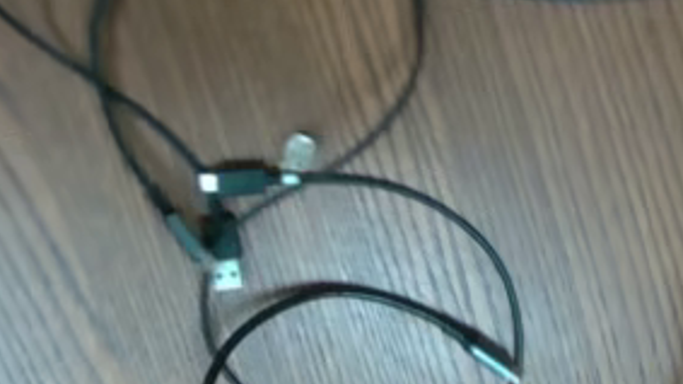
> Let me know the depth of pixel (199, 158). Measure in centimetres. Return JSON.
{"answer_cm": 33.1}
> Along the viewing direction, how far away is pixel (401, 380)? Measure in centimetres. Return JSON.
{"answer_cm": 34.9}
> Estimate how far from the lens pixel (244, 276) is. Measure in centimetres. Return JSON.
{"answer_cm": 33.8}
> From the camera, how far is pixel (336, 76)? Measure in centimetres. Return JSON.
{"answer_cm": 33.2}
